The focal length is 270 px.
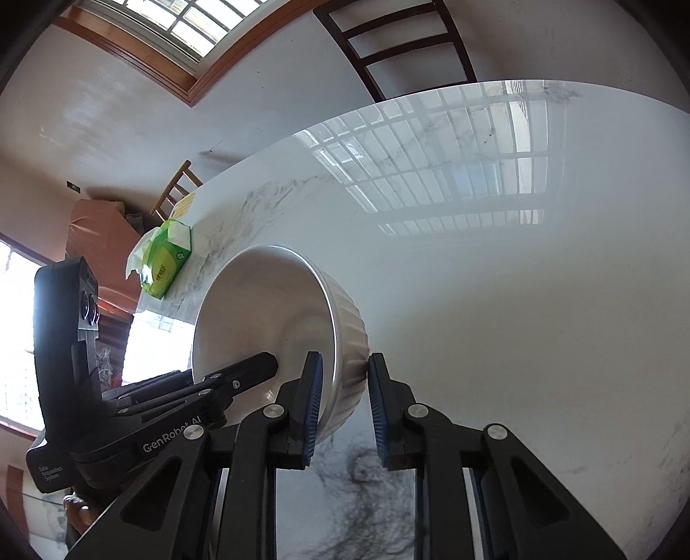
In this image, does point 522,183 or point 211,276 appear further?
point 211,276

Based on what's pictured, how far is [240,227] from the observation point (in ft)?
1.10

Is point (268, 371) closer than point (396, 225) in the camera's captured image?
Yes

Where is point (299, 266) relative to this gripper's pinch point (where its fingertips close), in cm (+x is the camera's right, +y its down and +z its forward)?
(-2.8, -5.2, 2.8)

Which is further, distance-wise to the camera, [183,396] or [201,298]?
[201,298]

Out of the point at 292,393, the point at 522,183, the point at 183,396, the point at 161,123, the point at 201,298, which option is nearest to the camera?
the point at 292,393

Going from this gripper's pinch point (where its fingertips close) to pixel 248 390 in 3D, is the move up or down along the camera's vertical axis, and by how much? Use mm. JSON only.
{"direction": "down", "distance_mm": 31}

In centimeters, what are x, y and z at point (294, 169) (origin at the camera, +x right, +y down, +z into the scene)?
(-6.4, -16.0, 31.2)

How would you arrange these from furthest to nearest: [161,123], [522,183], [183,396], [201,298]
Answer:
[161,123] → [201,298] → [522,183] → [183,396]

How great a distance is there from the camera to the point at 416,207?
7.64 inches

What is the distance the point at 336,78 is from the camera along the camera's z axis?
2.217 feet

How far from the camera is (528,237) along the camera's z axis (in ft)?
0.46

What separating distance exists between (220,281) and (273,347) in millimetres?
60

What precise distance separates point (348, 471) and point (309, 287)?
13.0 centimetres

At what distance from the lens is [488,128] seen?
17.7 cm

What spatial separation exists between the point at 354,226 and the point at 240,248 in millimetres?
170

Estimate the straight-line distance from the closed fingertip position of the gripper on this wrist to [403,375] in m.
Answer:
0.05

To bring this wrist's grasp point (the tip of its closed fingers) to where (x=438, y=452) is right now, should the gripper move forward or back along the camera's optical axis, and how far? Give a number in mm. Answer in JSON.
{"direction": "back", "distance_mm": 71}

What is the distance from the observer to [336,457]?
0.531 feet

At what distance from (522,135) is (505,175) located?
0.179 feet

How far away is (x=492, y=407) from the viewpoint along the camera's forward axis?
12.3 centimetres

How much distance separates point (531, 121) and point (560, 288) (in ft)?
0.52

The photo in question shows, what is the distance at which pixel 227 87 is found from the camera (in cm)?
72.0

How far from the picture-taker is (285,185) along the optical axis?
1.012 feet

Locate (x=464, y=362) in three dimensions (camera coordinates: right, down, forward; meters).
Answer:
(0.071, 0.041, 0.141)

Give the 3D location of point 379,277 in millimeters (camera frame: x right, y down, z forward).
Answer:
(25, -12, 193)

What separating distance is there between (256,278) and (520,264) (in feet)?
0.56
